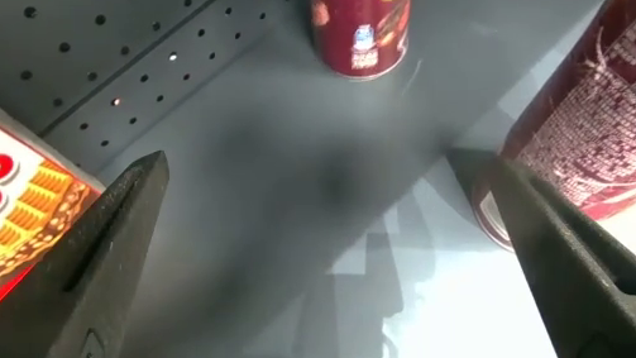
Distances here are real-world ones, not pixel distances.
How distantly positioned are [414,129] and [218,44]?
5.84 inches

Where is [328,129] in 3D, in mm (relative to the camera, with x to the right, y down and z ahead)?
(6, -33, 283)

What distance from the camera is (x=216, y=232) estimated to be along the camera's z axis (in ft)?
0.857

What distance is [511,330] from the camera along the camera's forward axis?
227 millimetres

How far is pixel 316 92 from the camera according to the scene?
0.295 metres

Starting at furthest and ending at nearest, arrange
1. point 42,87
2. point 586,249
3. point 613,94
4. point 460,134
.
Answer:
1. point 460,134
2. point 42,87
3. point 613,94
4. point 586,249

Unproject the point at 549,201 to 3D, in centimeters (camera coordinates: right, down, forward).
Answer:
(5.7, 0.6, 10.5)

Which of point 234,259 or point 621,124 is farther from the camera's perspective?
point 234,259

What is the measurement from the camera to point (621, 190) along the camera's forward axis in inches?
5.89

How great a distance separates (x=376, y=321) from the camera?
233 mm

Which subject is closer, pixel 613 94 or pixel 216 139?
pixel 613 94

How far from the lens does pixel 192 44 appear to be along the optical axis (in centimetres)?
27.6

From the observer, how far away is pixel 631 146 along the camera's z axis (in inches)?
5.08

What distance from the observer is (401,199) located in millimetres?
260

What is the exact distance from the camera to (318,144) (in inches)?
11.00

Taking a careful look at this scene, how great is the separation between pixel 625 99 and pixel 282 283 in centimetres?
18.5

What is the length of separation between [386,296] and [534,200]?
14.7 cm

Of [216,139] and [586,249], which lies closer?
[586,249]

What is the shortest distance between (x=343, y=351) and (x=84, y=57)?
0.219 metres

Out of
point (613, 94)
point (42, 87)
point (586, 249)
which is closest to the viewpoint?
point (586, 249)

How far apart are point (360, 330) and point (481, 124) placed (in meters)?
0.152

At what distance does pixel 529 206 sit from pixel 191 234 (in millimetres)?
207

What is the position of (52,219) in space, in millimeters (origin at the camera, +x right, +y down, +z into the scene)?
(-144, 22, 215)
